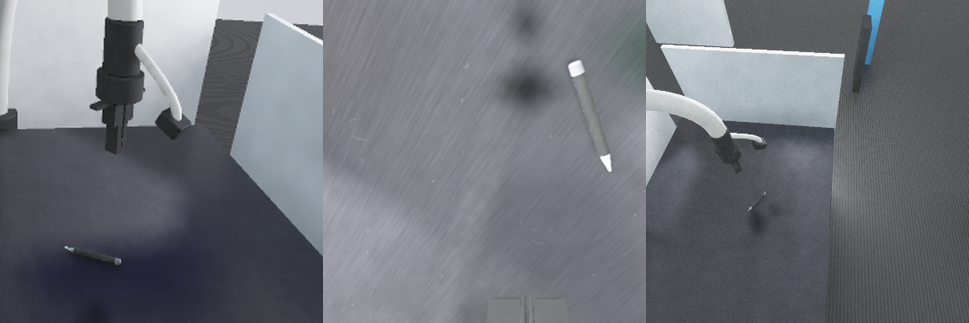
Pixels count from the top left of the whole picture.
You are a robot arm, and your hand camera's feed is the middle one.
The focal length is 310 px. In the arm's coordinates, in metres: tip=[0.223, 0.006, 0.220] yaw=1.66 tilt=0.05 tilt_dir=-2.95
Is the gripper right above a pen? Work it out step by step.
Pen: pixel (590, 111)
Where the gripper would land: (526, 140)
Error right in the image ~ 0.047 m
Error up in the image ~ 0.026 m
Image right, in the arm's axes = (cos(yaw), sin(yaw)) = (cos(1.66), sin(1.66)) = (-0.089, 0.996)
Image up, in the arm's axes = (-sin(yaw), cos(yaw)) = (-0.996, -0.089)
Move = error right * image right + error up * image up = 0.047 * (-0.089, 0.996) + 0.026 * (-0.996, -0.089) = (-0.030, 0.044) m
Goal = tip + move = (0.223, 0.006) + (-0.030, 0.044) = (0.193, 0.050) m
Length of the move = sqrt((-0.030)**2 + 0.044**2) = 0.053 m
Lined up (within 0.02 m)? 0.053 >= 0.02, so no
